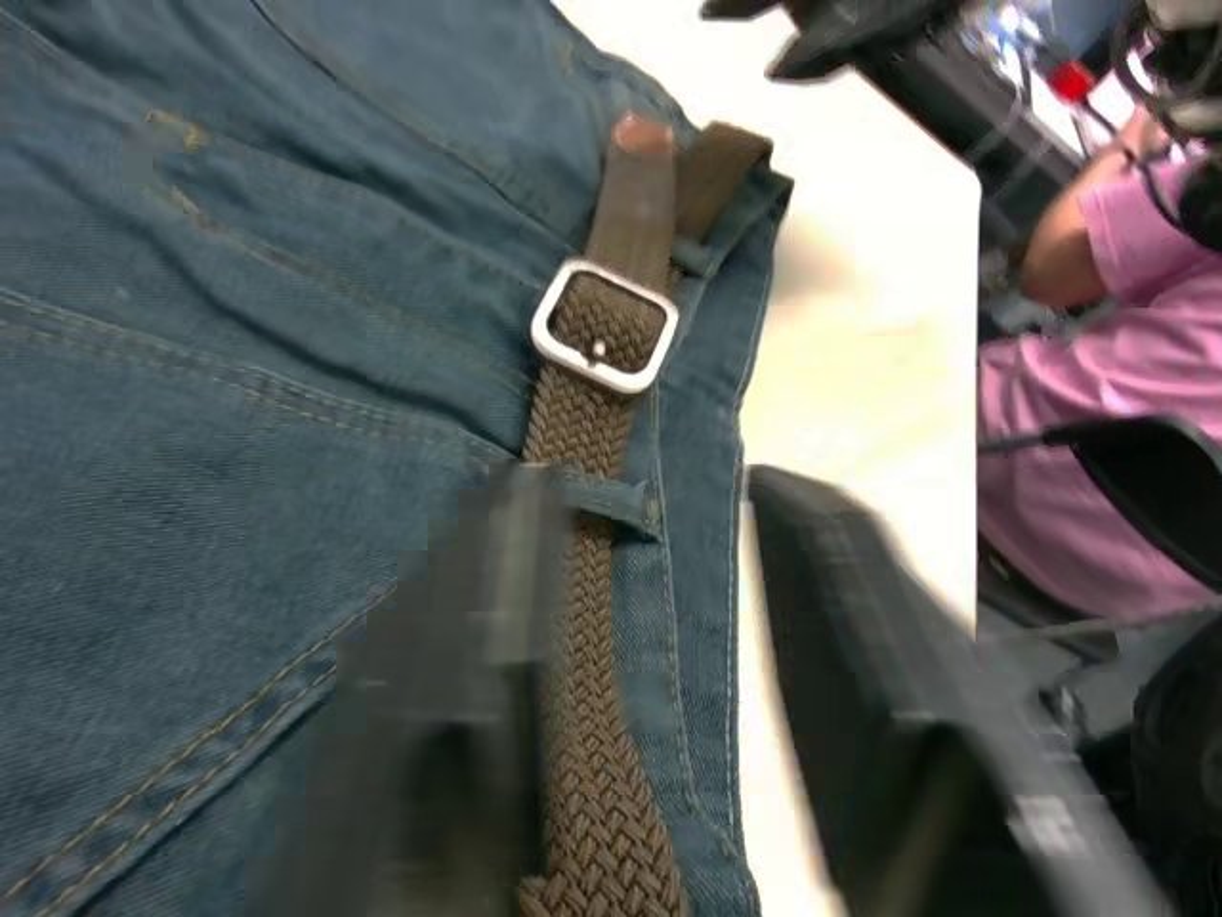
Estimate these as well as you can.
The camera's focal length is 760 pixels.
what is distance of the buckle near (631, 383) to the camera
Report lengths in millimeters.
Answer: 212 mm
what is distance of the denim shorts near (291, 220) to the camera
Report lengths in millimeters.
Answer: 206 mm
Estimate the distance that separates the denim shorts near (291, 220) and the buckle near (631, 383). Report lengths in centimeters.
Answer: 10.4 cm
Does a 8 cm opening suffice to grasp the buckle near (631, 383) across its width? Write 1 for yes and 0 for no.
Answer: 1
